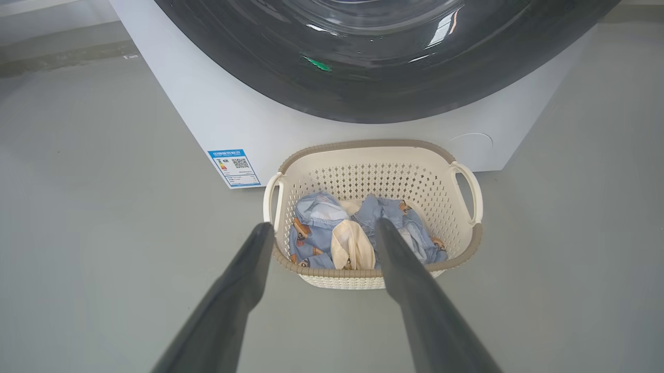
[request] The surface at (x=78, y=128) is how far from the surface at (x=203, y=201) (millimetres)? No need to be exact. Leave out the unit.
[reply] 554
[request] Find the depth of the surface at (x=78, y=128). [millimetres] No need to be exact. Leave out the unit.
[reply] 746
[request] From the camera, how far is the surface at (x=363, y=277) (millimetres)? No need to be exact. Leave out the unit.
[reply] 306
